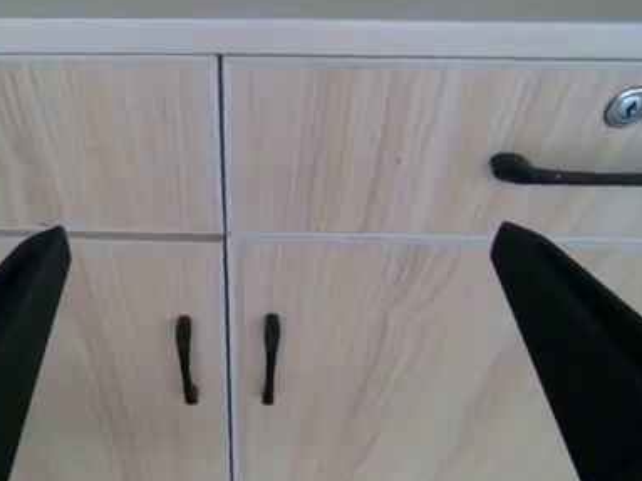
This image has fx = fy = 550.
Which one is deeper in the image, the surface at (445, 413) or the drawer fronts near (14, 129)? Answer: surface at (445, 413)
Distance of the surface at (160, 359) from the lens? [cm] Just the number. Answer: 44.5
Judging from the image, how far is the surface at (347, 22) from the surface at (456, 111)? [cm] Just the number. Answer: 8.1
